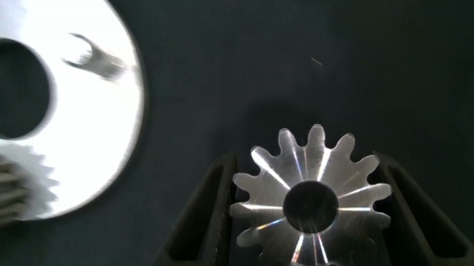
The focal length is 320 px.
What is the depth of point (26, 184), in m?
0.167
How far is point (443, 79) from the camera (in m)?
0.171
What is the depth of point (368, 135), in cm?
17.4
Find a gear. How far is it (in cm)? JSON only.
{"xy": [306, 209], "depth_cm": 9.4}
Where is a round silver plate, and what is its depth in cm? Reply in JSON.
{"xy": [82, 140], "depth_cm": 16.8}
